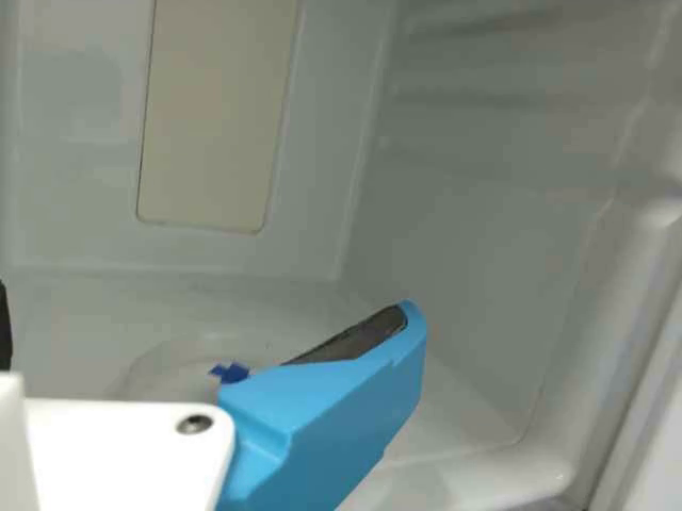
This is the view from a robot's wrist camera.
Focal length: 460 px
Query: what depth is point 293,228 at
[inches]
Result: It's 17 in away.
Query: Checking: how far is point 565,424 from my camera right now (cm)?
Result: Roughly 23 cm.
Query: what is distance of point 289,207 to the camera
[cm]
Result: Point 289,207 sits about 42 cm away.
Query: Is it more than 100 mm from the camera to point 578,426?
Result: yes
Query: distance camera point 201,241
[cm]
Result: Depth: 41 cm.
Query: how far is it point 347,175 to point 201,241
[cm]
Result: It's about 14 cm.
